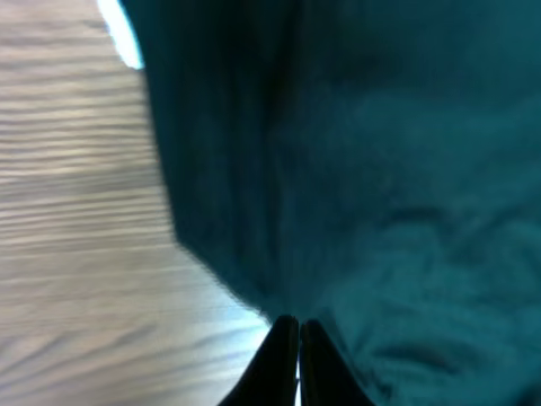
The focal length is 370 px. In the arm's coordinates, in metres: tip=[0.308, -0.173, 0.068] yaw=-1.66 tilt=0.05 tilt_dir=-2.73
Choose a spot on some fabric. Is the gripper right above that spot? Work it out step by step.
Fabric: at (408, 141)
Spot straight below the gripper: (296, 200)
Error right in the image ≈ 0.045 m
Error up in the image ≈ 0.027 m
Image right, in the arm's axes = (cos(yaw), sin(yaw)) = (cos(-1.66), sin(-1.66)) = (-0.089, -0.996)
Image up, in the arm's axes = (-sin(yaw), cos(yaw)) = (0.996, -0.089)
Move = error right · image right + error up · image up = 0.045 · (-0.089, -0.996) + 0.027 · (0.996, -0.089) = (0.023, -0.047) m
New position = tip + move = (0.308, -0.173) + (0.023, -0.047) = (0.331, -0.220) m
Distance to move = √(0.023² + (-0.047)²) = 0.052 m
Lined up (within 0.02 m)? 0.052 ≥ 0.02, so no
